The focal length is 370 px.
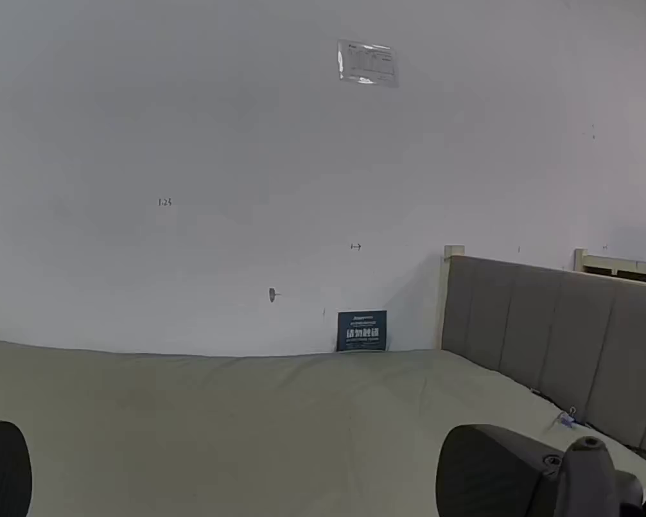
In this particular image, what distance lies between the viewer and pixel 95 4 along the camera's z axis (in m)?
0.863

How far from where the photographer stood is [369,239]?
3.955 ft

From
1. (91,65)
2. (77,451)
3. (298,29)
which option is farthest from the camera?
(298,29)

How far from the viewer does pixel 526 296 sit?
0.832 m

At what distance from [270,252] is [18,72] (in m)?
1.075

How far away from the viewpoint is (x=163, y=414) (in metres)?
0.638

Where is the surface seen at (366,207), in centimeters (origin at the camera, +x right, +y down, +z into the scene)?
(14.5, -16.4, 119.4)

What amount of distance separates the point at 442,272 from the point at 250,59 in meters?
0.958

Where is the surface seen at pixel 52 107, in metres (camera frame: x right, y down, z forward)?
(-0.838, -0.491, 0.867)

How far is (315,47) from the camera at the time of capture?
110.4 cm

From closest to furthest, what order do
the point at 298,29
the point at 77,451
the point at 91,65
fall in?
the point at 77,451 → the point at 91,65 → the point at 298,29

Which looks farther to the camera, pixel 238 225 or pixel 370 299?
pixel 370 299

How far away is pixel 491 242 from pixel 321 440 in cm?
106.0

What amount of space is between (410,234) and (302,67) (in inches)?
26.09

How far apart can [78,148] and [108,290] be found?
463 mm

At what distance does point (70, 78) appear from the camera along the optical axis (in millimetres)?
875

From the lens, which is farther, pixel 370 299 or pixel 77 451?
pixel 370 299

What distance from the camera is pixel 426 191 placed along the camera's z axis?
4.110 feet

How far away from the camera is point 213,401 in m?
0.732

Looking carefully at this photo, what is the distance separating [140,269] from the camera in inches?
39.48

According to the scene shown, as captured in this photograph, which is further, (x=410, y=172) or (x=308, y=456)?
(x=410, y=172)

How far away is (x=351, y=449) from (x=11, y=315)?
1111mm

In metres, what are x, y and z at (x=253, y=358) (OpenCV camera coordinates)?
(-0.200, 0.299, 1.051)
